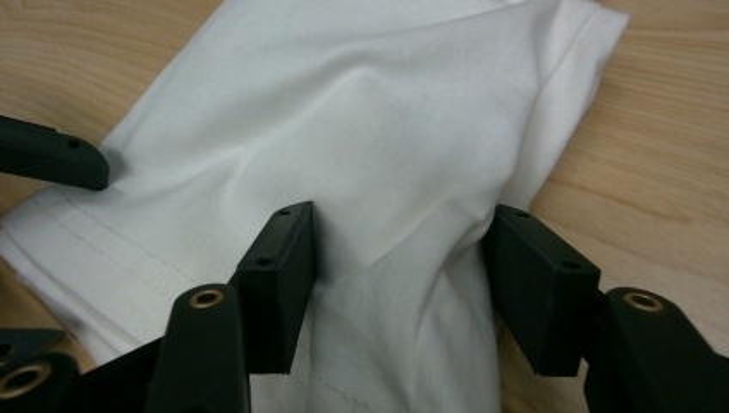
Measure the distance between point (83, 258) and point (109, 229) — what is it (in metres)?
0.011

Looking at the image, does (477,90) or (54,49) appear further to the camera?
(54,49)

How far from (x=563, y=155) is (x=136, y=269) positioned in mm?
136

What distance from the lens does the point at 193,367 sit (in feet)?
0.161

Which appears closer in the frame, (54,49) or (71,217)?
(71,217)

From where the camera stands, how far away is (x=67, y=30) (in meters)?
0.225

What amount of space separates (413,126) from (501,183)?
2.6 centimetres

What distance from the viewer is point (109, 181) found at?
0.441ft

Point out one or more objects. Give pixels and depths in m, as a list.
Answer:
- cloth [370, 129]: 0.099 m

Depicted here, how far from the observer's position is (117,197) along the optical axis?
12.7cm

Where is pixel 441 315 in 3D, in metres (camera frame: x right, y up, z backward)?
(0.016, -0.023, -0.078)

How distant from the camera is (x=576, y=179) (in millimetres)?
119

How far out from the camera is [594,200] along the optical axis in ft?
0.376

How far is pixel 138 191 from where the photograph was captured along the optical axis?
0.126 metres

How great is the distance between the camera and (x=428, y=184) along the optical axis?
9.2cm

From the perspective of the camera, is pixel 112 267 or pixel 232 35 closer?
pixel 112 267

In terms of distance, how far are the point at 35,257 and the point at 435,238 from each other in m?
0.123

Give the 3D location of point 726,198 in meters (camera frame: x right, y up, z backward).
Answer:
(0.105, 0.002, -0.108)
